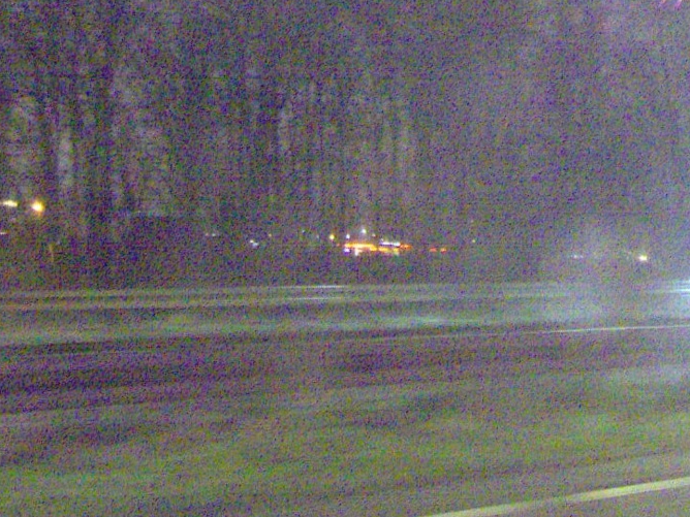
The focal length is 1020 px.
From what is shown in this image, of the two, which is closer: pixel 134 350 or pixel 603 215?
pixel 134 350

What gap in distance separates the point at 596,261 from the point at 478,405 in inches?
719

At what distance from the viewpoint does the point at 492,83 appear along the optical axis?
2374 cm

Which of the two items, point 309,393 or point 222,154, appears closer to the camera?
point 309,393

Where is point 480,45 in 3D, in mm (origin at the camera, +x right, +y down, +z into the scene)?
(2968, -4431, 21845)

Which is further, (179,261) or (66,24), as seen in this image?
(66,24)

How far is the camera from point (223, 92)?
24987 mm

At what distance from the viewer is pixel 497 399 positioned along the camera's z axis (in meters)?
7.34

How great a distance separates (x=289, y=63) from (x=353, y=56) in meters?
3.74

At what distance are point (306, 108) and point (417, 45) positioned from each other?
3.58 meters

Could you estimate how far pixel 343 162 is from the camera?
2366cm

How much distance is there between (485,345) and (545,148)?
107 feet

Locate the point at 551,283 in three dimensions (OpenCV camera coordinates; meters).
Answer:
(4.12, 0.47, 20.13)

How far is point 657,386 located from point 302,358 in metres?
3.30

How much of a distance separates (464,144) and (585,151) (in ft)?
43.8

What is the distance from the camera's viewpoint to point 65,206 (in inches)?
827

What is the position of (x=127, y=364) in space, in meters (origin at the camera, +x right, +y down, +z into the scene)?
(-1.25, 0.59, 5.97)

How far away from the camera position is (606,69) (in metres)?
35.5

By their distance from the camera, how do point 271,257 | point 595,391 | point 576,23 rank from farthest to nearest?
point 576,23 > point 271,257 > point 595,391

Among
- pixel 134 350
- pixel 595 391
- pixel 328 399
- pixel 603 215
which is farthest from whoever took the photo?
pixel 603 215

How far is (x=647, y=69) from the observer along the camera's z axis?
35693mm

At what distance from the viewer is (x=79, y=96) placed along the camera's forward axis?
36.5 meters

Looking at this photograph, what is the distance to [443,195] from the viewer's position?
23.6 meters
